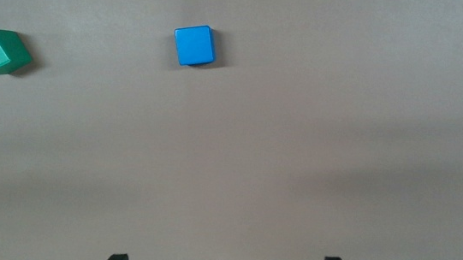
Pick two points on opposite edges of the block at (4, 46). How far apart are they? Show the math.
True size ≈ 6.3 cm
Edge pixels: (4, 30), (4, 73)
Size in pixels = 73 − 30 = 43 px
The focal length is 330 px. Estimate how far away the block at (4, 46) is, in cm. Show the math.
Distance = focal length × true size ÷ size in pixels = 330 × 6.3 ÷ 43 = 48.3 cm
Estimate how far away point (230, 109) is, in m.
0.53
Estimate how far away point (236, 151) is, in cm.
55.1
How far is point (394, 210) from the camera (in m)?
0.58
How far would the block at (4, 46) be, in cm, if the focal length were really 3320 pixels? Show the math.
Distance = focal length × true size ÷ size in pixels = 3320 × 6.3 ÷ 43 = 486.4 cm
